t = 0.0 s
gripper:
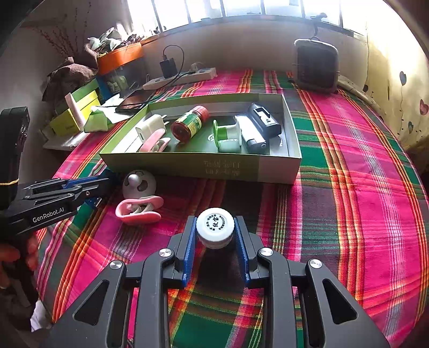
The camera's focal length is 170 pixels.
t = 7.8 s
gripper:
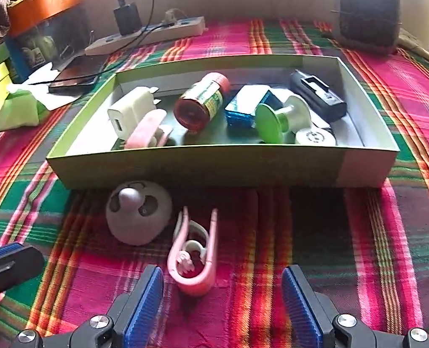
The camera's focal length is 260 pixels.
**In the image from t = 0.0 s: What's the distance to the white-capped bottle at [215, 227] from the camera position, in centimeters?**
11 cm

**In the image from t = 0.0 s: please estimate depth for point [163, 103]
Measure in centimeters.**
27 cm

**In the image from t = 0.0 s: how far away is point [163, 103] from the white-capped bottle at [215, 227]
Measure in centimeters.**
25 cm

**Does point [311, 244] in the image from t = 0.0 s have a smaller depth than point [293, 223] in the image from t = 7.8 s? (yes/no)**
Yes

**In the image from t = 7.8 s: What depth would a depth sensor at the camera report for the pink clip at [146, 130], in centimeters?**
18 cm

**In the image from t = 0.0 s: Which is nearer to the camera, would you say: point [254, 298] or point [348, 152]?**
Point [254, 298]

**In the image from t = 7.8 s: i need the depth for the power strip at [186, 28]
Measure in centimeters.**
43 cm

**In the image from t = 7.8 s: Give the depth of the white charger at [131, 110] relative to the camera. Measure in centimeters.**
20 cm

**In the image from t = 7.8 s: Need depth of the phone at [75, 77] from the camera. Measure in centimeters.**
34 cm

